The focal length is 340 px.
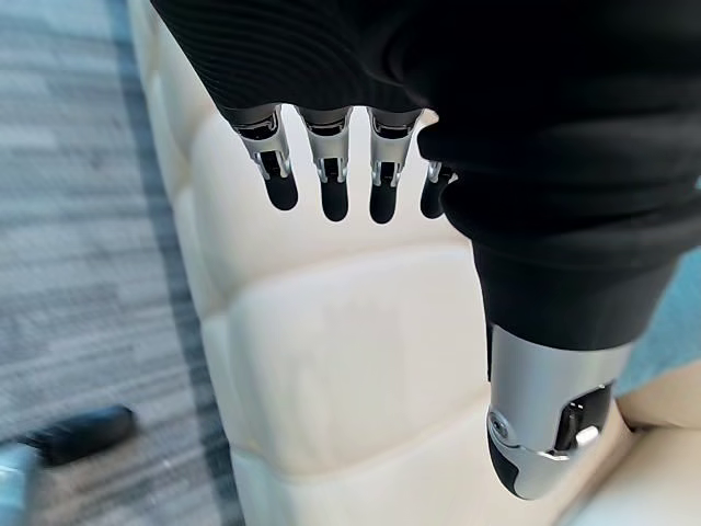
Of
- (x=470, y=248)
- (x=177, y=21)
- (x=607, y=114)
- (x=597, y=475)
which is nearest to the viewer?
(x=607, y=114)

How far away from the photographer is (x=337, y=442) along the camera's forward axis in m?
0.286

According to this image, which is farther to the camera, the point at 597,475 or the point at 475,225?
the point at 597,475

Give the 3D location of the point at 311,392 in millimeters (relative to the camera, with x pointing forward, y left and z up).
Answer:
(287, 39, -93)

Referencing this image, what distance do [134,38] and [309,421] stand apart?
76.6cm

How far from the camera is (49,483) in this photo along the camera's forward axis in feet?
1.522

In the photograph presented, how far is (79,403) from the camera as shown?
0.504m

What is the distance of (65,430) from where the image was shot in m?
0.487

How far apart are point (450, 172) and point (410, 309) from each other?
190 mm

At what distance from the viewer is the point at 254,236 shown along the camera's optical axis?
0.294m

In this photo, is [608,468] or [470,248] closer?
[470,248]

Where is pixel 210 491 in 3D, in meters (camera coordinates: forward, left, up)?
(0.569, 0.243, -0.346)

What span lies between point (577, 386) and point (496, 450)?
29mm

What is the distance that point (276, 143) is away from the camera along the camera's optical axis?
13.8 cm

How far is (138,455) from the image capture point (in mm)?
529

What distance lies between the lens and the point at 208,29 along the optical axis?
0.068 metres

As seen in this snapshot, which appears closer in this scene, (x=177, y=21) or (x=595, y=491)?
(x=177, y=21)

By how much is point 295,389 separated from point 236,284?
0.108 metres

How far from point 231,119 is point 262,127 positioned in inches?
0.65

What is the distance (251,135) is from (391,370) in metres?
0.232

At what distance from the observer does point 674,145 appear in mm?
46

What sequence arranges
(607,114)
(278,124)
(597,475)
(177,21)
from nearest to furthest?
(607,114), (177,21), (278,124), (597,475)

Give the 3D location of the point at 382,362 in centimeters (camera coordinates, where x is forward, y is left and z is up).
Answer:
(30.2, -2.2, -7.1)
